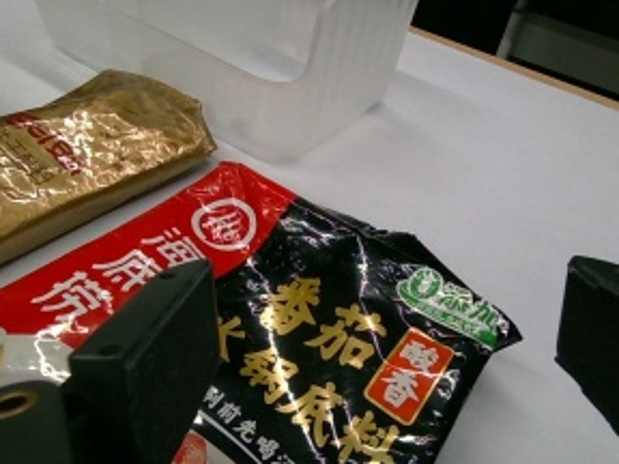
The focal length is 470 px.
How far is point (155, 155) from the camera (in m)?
0.23
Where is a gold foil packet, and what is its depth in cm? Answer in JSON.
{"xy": [5, 181], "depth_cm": 19.1}
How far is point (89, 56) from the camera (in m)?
0.30
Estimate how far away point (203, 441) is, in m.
0.13
